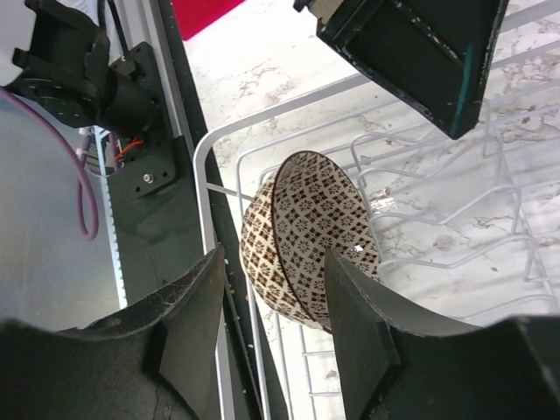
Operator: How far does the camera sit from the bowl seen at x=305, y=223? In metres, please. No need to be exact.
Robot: approx. 0.27 m
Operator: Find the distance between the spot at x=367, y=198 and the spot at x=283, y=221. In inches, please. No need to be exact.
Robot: approx. 3 in
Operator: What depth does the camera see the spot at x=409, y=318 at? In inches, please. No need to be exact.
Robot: approx. 3 in
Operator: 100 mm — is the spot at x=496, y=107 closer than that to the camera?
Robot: no
